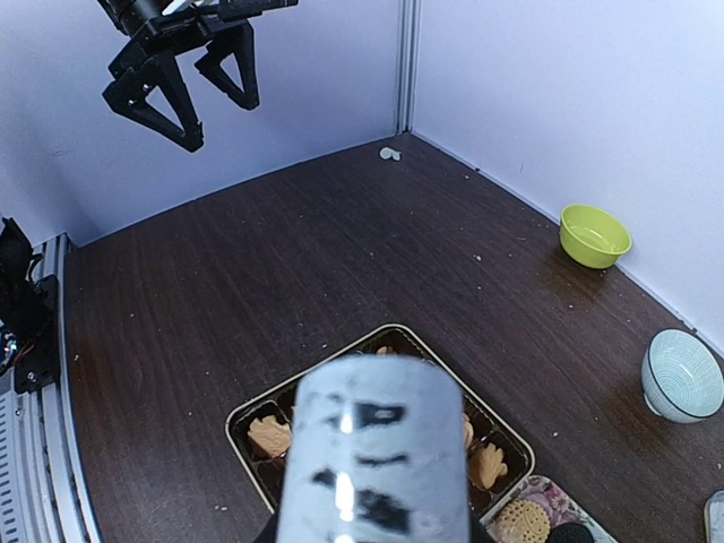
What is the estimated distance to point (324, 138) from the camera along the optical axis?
2.416ft

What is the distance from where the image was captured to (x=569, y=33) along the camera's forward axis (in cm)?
42.9

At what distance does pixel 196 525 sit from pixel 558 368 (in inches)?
15.22

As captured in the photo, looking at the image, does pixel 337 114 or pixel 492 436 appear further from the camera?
pixel 337 114

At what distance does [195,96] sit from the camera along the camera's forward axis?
0.538 m

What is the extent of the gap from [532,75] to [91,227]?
2.574 feet

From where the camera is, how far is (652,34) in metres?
0.330

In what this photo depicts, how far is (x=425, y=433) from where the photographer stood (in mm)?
77

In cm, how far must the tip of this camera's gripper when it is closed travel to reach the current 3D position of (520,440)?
22.0

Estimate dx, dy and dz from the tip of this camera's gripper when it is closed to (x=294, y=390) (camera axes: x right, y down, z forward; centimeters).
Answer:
(-6.2, 4.6, 21.0)

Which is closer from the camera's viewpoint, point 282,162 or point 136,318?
point 136,318

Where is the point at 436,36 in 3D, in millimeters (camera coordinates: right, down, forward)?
(131, -446, 639)

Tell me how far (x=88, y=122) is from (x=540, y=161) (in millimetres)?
728

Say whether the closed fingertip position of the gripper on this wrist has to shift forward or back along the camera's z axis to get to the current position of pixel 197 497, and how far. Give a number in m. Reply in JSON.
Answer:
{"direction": "forward", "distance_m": 0.177}

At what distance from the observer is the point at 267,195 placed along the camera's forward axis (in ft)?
1.955

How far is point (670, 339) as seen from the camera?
0.332m

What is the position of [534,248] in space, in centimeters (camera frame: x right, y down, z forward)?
(23.9, -2.9, 51.6)

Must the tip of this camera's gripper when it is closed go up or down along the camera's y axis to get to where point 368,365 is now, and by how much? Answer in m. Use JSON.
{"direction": "up", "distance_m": 0.032}

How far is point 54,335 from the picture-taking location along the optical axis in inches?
14.50

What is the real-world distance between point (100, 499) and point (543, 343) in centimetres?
48.6

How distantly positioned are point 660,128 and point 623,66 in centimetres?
9.6

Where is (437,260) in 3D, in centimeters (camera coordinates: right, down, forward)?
(9.0, -1.0, 49.1)

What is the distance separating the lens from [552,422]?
326 mm

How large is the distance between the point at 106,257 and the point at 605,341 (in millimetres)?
691

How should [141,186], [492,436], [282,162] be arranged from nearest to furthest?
1. [492,436]
2. [141,186]
3. [282,162]

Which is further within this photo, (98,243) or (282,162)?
(282,162)

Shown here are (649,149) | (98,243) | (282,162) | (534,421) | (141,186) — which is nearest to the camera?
(534,421)
